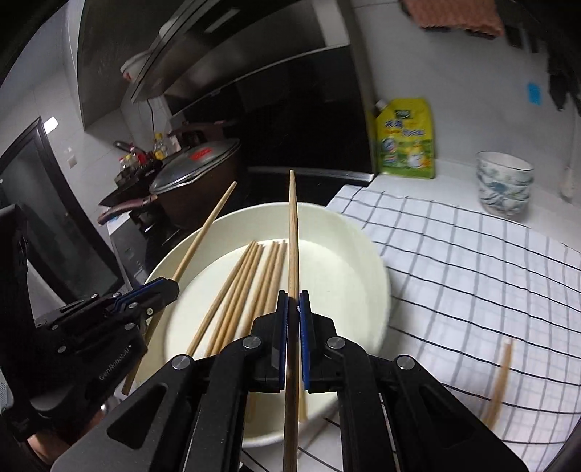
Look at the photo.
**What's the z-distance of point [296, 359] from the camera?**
~4.0 in.

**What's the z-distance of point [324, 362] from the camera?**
~2.9 in.

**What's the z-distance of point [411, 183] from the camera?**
~15.9 in.

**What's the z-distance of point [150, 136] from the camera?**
~42.8 in.

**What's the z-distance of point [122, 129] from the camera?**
~53.4 in.

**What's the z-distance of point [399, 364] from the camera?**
~2.6 in.

